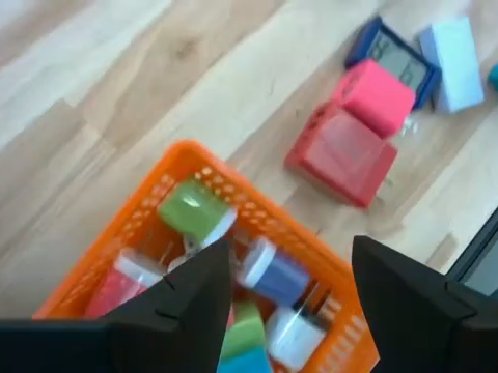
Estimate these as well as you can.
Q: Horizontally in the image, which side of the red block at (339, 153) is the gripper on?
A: left
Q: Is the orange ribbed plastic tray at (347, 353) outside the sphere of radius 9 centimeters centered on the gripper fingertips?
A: Yep
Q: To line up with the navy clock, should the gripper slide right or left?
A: right
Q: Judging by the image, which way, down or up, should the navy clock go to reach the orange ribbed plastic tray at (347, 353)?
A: down
